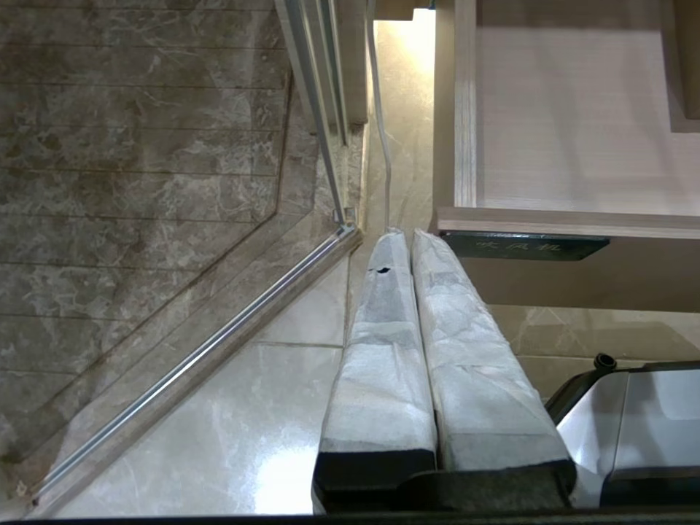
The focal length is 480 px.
Question: Quick one: depth of the point at 373,173?
Answer: Close to 29.6 inches.

Question: i need the depth for the point at 673,411
Answer: About 16.7 inches from the camera.

Question: Looking at this photo, is the black label at 523,245 or the point at 638,68 farther from where the picture was taken?
Answer: That's the point at 638,68.

Question: Pick the nearer of the point at 664,441 and the point at 299,436.
Answer: The point at 664,441 sits closer.

Question: What's the camera depth reading for the point at 646,328?
Answer: The camera is 26.3 inches from the point at 646,328.

Question: Depth reading at the point at 305,397?
Answer: About 26.1 inches.

